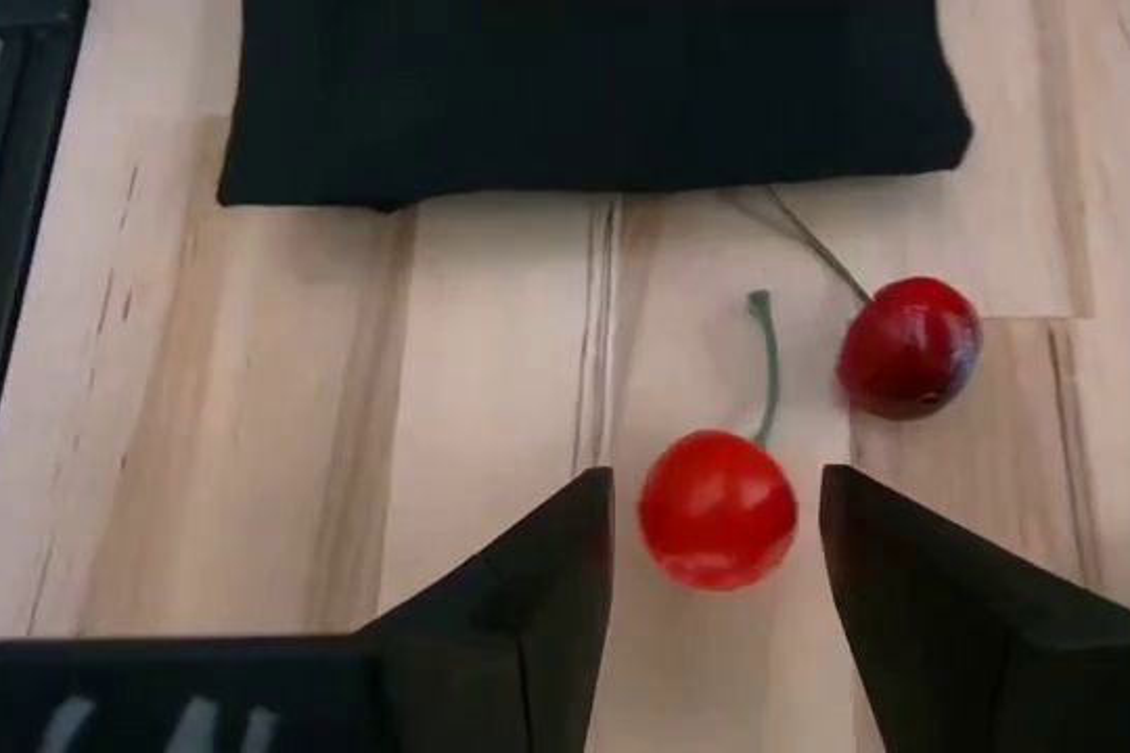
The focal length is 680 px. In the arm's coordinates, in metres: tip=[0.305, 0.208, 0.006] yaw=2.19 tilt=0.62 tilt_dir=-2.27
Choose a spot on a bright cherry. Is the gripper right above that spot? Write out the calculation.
Bright cherry: at (716, 509)
Where the gripper would land: (727, 494)
Gap right in the picture ≈ -0.001 m
Gap up in the picture ≈ -0.003 m
Picture right, in the arm's axes = (cos(yaw), sin(yaw)) = (cos(2.19), sin(2.19)) = (-0.580, 0.814)
Picture up, in the arm's axes = (-sin(yaw), cos(yaw)) = (-0.814, -0.580)
Move = gap right × picture right + gap up × picture up = -0.001 × (-0.580, 0.814) + (-0.003) × (-0.814, -0.580) = (0.003, 0.001) m
Target = tip + move = (0.305, 0.208) + (0.003, 0.001) = (0.308, 0.209) m
Length of the move = √(0.003² + 0.001²) = 0.003 m
Lined up (within 0.02 m)? 0.003 < 0.02, so yes
